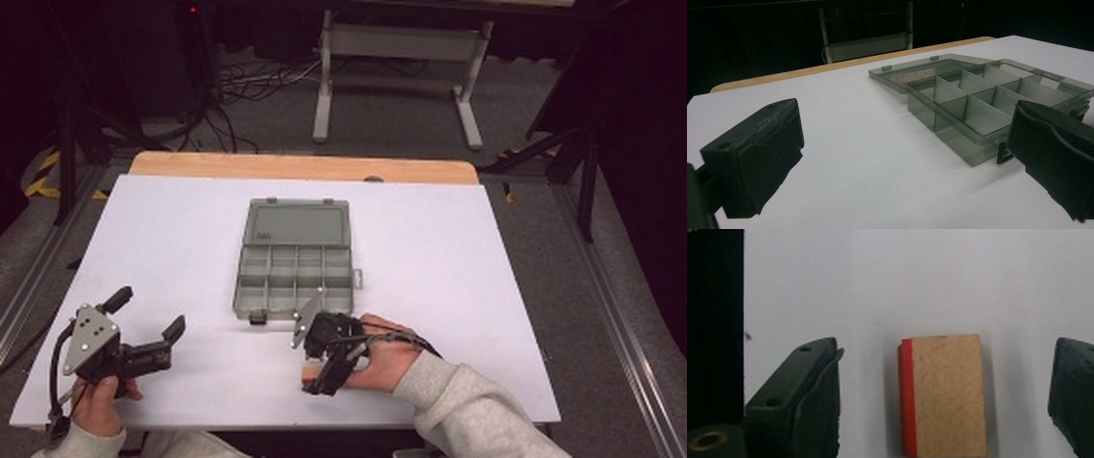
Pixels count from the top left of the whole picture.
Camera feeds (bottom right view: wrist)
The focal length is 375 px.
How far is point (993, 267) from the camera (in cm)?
12.7
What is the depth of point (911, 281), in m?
0.129
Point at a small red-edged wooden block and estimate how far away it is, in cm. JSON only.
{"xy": [943, 396], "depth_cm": 10.8}
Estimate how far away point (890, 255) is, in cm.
13.1
